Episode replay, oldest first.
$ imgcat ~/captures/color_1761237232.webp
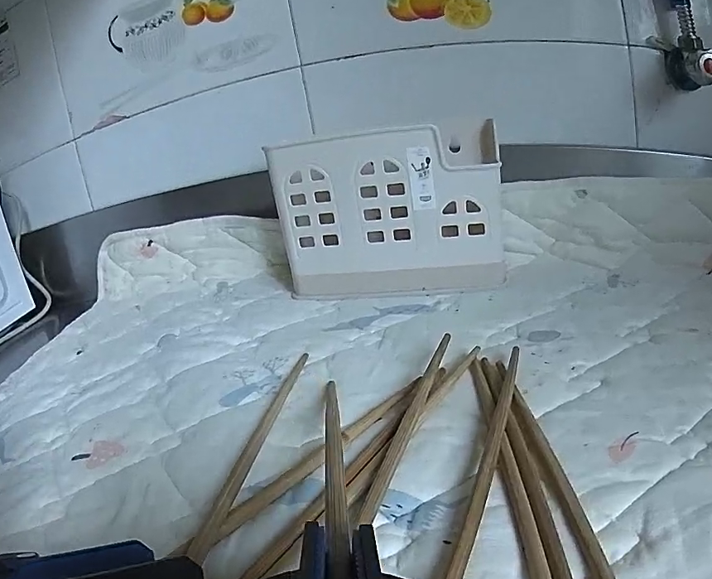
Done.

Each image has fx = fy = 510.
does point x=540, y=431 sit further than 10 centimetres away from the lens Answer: yes
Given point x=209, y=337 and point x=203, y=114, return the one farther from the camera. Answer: point x=203, y=114
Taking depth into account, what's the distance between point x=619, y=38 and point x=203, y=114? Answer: ~45.0 centimetres
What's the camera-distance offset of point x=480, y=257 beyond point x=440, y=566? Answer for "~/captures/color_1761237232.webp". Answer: ~25.4 centimetres
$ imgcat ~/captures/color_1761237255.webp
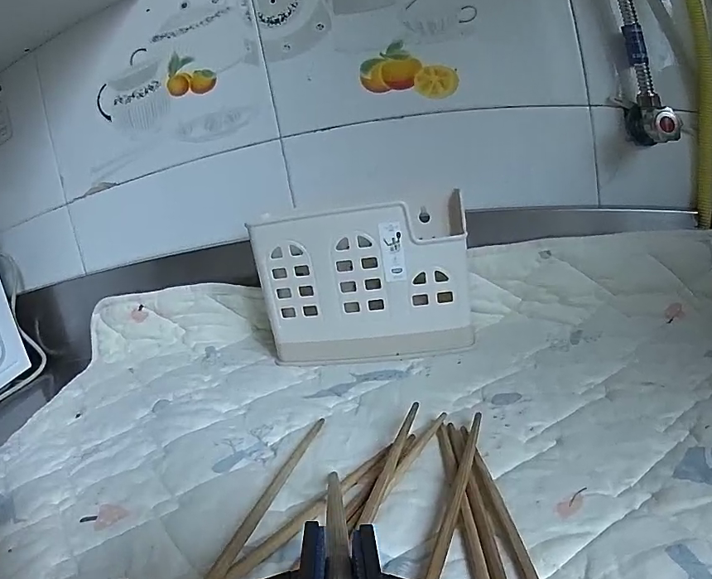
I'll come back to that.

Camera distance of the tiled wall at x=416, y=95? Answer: ~51.0 centimetres
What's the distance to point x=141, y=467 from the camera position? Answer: ~34.3 centimetres
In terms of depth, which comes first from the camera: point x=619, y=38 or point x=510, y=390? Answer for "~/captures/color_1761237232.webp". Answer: point x=510, y=390
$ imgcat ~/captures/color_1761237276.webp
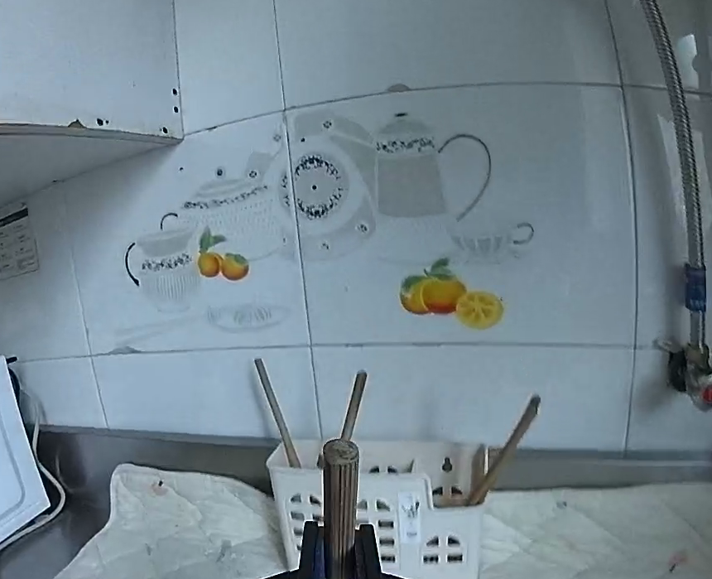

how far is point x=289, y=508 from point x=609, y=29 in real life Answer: ~55.1 centimetres
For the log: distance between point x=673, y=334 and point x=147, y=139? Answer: ~56.3 centimetres
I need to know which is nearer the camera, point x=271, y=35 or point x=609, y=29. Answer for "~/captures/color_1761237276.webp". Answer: point x=609, y=29
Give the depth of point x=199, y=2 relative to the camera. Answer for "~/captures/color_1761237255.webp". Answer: ~51.7 centimetres
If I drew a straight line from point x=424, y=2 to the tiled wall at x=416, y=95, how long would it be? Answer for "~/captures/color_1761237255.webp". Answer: ~10.7 centimetres
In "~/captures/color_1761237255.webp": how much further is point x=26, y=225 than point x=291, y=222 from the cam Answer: ~21.5 centimetres
